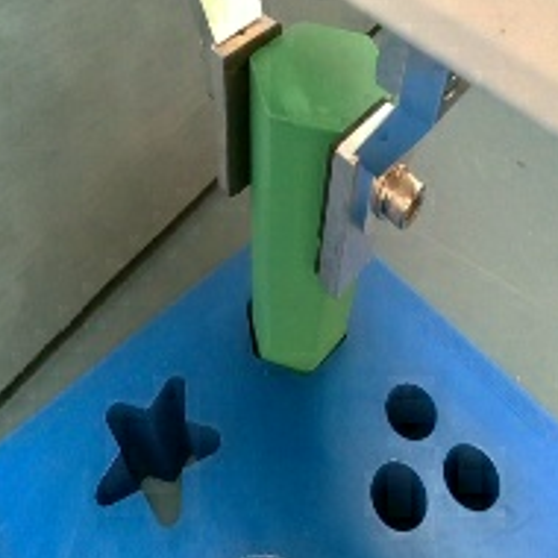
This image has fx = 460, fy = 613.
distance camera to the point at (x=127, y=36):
0.290 meters
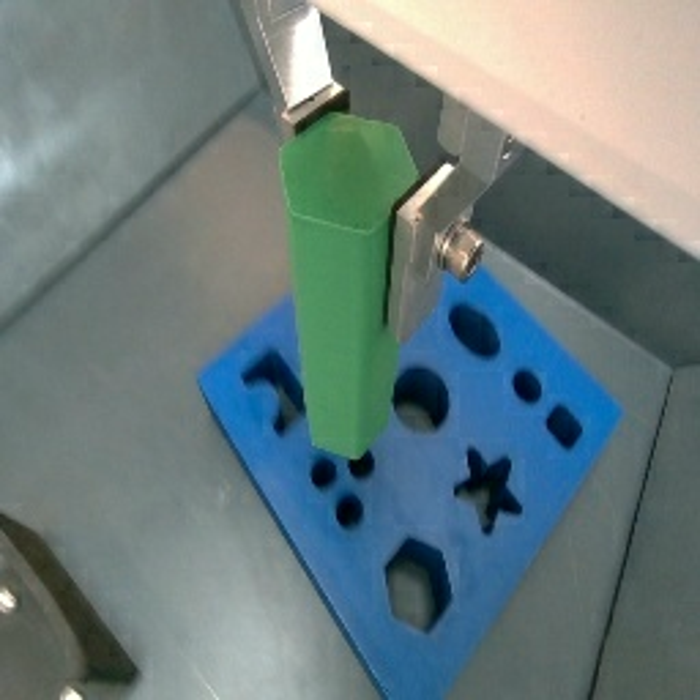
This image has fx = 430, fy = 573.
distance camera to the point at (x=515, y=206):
0.406 meters
